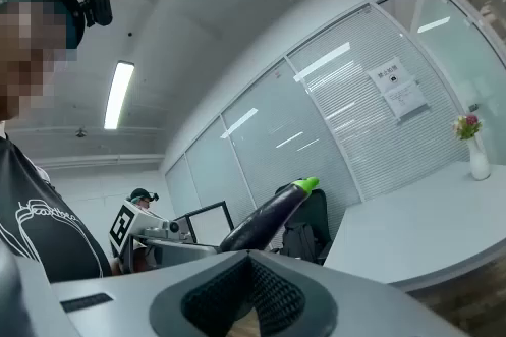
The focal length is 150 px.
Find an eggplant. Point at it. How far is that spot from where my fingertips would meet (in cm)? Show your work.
Where the fingertips would meet: at (243, 250), depth ≈ 10.7 cm
Eggplant: at (270, 216), depth ≈ 15.7 cm
Forward = object depth - fingertip depth = 15.7 - 10.7 = 5.0 cm
Right of the fingertips ≈ 2.5 cm
Down from the fingertips ≈ -1.3 cm
Straight-line distance = √(forward² + right² + down²) = √(5.0² + 2.5² + (-1.3)²) = 5.7 cm
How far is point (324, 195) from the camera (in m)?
1.26
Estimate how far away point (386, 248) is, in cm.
45.4
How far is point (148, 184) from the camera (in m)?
3.28
